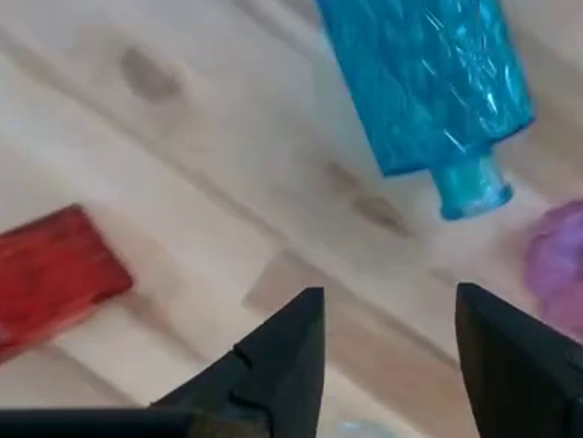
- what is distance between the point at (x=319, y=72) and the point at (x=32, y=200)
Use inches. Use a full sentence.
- The Euclidean distance from the point at (x=319, y=72) to the point at (x=32, y=200) measures 6.6 inches.
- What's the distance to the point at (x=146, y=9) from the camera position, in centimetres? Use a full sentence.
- Looking through the camera, the point at (x=146, y=9) is about 23.8 centimetres away.
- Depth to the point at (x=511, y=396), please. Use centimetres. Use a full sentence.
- From the lens, the point at (x=511, y=396) is about 7.3 centimetres away.
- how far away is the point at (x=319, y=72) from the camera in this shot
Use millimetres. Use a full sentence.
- Measured from the camera, the point at (x=319, y=72) is 226 millimetres away.
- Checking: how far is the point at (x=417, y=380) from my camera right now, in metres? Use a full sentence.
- Measured from the camera, the point at (x=417, y=380) is 0.245 metres away.
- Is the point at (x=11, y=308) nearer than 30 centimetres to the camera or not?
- yes
